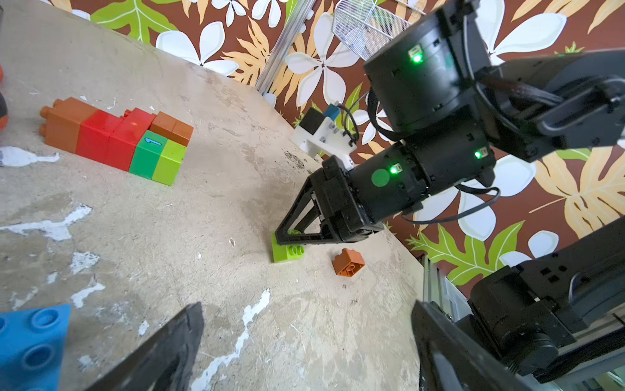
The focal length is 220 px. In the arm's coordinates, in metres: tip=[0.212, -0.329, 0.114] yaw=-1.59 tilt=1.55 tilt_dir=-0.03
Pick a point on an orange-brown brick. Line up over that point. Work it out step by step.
Orange-brown brick: at (70, 111)
Spot straight below the gripper: below the image
Error right in the image ≈ -0.198 m
Error up in the image ≈ 0.131 m
Image right, in the arm's axes = (cos(yaw), sin(yaw)) = (cos(-1.59), sin(-1.59)) = (-0.019, -1.000)
Image up, in the arm's axes = (-sin(yaw), cos(yaw)) = (1.000, -0.019)
Move = error right × image right + error up × image up = -0.198 × (-0.019, -1.000) + 0.131 × (1.000, -0.019) = (0.135, 0.196) m
Goal = tip + move = (0.212, -0.329) + (0.135, 0.196) = (0.347, -0.133) m
Length of the move = √(0.135² + 0.196²) = 0.238 m
Already lined up (within 0.02 m)? 0.238 ≥ 0.02, so no
